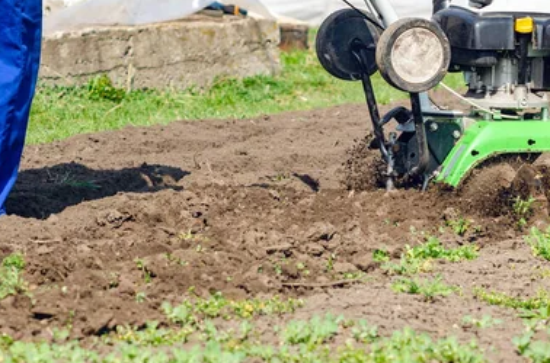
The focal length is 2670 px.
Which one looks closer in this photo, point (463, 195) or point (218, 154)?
point (463, 195)

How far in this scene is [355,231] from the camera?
32.0 ft

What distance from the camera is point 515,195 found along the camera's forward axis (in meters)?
10.1

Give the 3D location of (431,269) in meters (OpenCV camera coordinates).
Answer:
(0.53, 0.30, 9.07)

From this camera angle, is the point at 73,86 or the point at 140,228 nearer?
the point at 140,228

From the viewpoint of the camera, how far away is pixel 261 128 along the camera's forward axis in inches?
589

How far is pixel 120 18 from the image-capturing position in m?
17.3

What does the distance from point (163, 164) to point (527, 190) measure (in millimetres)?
2925

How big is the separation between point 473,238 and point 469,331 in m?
2.14

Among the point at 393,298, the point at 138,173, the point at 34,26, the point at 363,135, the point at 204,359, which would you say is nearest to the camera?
the point at 204,359

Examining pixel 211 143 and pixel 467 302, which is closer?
pixel 467 302

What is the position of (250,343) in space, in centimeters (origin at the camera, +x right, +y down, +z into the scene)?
(-7, 45, 747)

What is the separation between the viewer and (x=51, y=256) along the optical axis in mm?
8545

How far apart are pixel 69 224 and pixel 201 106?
6.62 meters

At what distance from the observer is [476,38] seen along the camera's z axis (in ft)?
33.3

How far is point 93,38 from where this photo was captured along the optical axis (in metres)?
16.5

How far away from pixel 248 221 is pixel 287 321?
6.90ft

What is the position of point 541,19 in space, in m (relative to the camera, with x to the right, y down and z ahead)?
(1.02, -0.62, 10.24)

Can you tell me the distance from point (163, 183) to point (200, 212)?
6.05 feet

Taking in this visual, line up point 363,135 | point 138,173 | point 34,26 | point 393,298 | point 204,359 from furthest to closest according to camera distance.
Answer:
point 363,135
point 138,173
point 34,26
point 393,298
point 204,359

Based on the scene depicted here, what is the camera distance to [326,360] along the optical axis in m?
7.14

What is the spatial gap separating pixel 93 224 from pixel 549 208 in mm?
1779

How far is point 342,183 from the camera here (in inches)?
448
